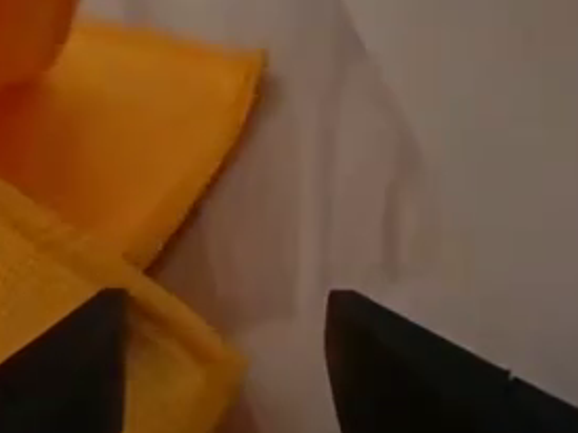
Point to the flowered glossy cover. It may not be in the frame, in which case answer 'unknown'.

unknown

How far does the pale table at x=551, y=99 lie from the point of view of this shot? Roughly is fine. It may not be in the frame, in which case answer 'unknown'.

5 inches

